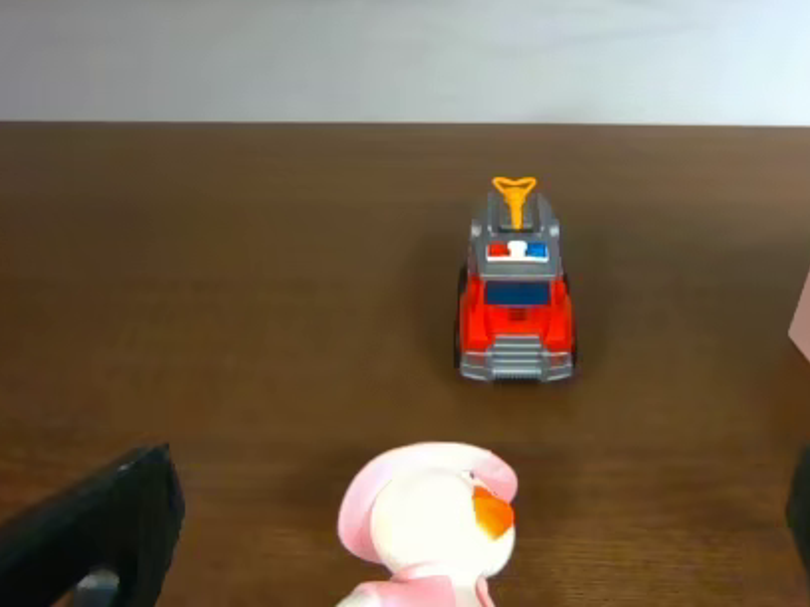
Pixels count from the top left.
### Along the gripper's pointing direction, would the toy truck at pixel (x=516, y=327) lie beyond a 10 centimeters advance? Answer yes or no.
Yes

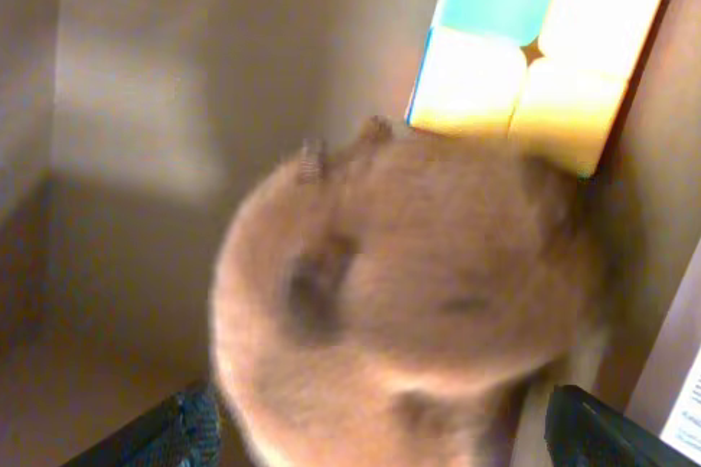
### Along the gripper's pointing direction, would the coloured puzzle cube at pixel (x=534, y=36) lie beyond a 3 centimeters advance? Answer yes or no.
Yes

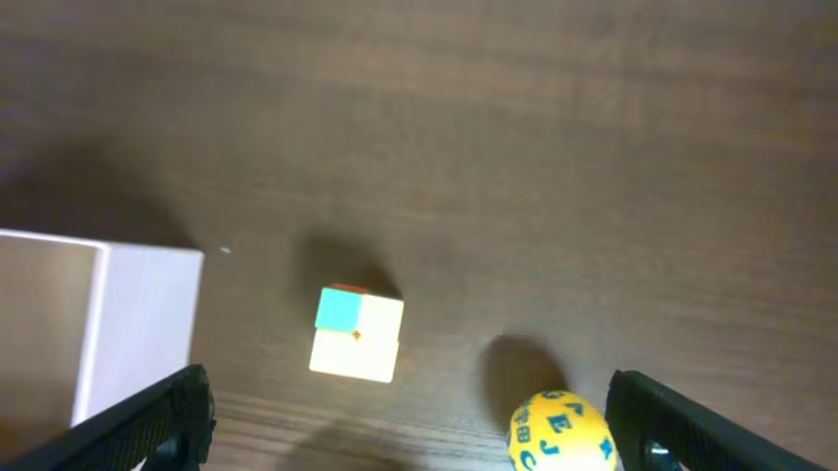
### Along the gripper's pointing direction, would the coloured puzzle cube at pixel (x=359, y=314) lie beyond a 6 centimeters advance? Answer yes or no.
Yes

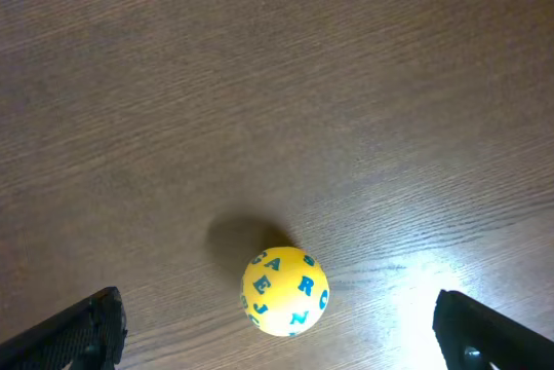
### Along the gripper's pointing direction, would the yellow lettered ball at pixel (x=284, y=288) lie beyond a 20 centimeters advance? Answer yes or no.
No

